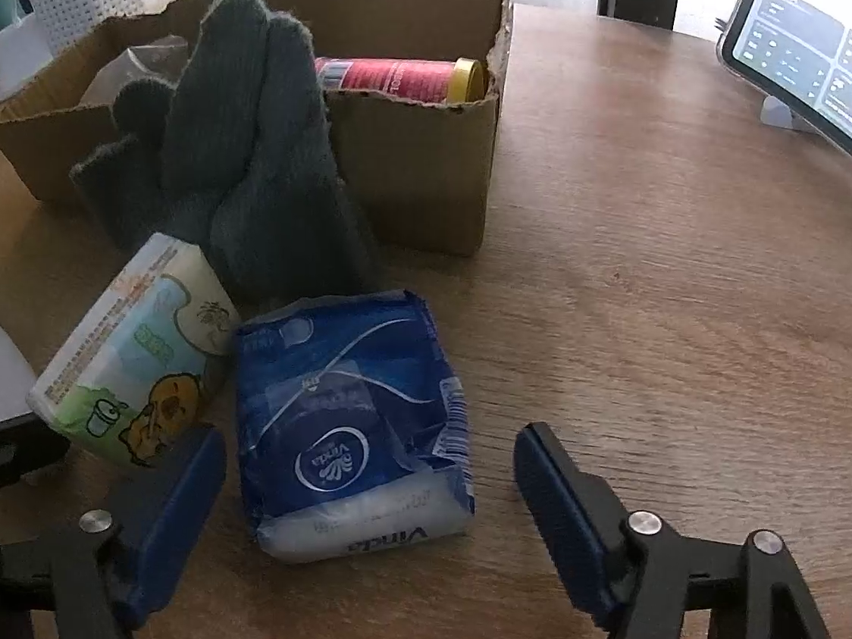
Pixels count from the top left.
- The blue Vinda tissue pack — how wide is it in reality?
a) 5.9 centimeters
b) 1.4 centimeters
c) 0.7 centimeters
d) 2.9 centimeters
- a) 5.9 centimeters
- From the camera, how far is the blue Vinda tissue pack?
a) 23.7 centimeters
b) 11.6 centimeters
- b) 11.6 centimeters
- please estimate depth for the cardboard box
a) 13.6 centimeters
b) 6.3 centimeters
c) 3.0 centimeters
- a) 13.6 centimeters
